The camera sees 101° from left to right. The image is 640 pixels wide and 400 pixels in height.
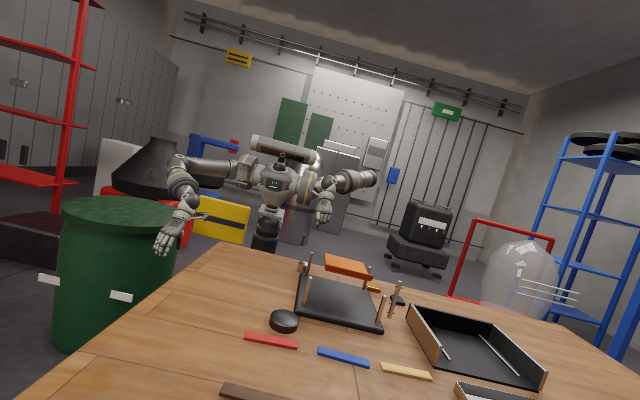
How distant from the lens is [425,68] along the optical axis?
6206 mm

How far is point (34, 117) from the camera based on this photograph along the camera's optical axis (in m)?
2.353

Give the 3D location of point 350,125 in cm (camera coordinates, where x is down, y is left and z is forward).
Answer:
(-171.9, -70.4, 610.5)

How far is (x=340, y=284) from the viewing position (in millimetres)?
1020

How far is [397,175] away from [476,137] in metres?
2.125

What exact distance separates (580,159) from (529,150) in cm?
357.5

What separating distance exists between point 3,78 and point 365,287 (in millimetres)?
4239

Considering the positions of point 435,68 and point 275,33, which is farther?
point 435,68

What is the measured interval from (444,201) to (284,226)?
4238 mm

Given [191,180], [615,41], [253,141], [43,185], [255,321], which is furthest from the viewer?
[615,41]

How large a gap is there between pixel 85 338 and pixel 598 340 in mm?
5083

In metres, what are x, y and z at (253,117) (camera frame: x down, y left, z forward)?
(-1.905, 1.536, 6.108)

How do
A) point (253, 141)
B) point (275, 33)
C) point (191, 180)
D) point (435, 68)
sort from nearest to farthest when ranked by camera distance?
point (191, 180)
point (253, 141)
point (275, 33)
point (435, 68)

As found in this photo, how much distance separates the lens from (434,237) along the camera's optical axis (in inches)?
162.81

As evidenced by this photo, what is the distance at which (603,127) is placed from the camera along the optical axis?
187.08 inches

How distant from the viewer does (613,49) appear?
445.5 cm

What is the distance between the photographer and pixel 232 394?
1.537 ft

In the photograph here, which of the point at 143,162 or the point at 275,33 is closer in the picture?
the point at 143,162

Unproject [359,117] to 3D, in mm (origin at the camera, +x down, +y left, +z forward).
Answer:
(-1898, -909, 6085)

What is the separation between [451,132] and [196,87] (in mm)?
6070

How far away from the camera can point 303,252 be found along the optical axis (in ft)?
13.039

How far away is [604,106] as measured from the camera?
482.9 cm
